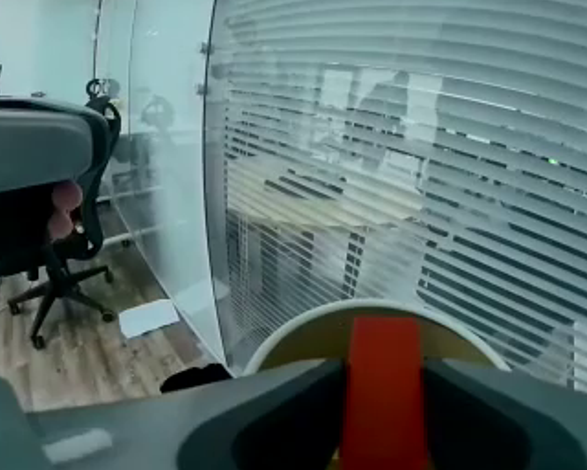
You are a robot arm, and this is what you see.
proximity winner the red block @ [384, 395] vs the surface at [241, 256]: red block @ [384, 395]
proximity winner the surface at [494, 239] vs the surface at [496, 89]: surface at [496, 89]
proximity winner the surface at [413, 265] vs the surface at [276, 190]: surface at [413, 265]
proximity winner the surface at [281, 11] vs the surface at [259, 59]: surface at [281, 11]
